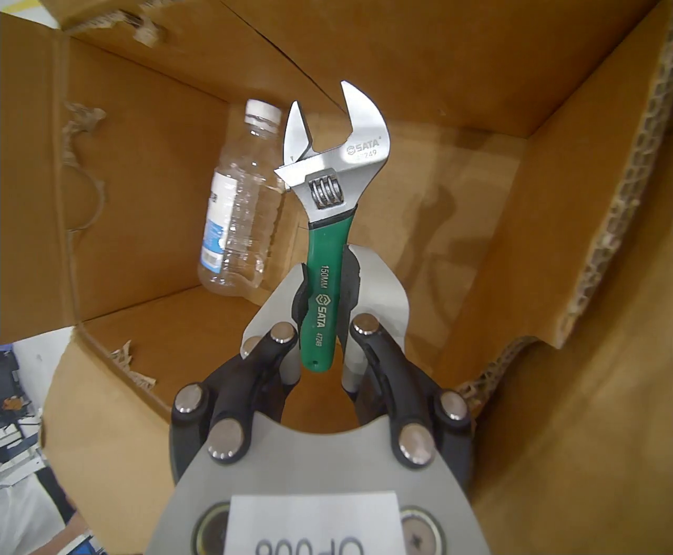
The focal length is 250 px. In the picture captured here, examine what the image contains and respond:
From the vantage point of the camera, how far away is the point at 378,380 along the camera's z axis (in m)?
0.073

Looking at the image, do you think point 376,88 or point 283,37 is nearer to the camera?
point 283,37

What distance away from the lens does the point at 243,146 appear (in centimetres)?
22.0

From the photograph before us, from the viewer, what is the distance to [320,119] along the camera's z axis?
23.3cm

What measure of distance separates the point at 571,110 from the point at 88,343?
1.141 ft

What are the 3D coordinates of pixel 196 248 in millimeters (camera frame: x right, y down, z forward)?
(-157, -26, 300)

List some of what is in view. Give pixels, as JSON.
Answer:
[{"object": "clear bottle", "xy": [237, 221]}]

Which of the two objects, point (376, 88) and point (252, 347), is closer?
point (252, 347)

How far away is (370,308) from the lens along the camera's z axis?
92mm

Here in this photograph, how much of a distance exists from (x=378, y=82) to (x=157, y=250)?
25.3 cm

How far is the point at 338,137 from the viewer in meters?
0.230

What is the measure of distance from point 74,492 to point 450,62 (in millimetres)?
373

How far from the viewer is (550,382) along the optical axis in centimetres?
6.7

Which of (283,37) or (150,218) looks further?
(150,218)

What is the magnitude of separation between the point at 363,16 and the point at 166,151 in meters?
0.221

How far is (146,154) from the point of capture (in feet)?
0.721

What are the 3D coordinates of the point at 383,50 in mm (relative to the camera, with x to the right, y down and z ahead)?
(26, -102, 111)

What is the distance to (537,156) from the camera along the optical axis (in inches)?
5.28
